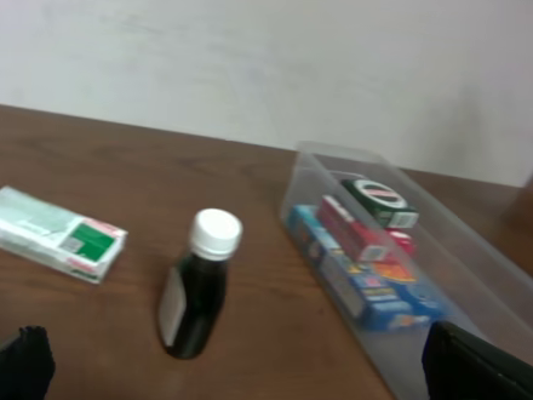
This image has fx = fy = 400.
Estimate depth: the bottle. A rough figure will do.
10 inches

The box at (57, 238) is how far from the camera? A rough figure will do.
12 inches

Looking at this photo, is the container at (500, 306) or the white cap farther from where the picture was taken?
the container

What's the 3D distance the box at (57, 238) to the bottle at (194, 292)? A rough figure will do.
5 inches

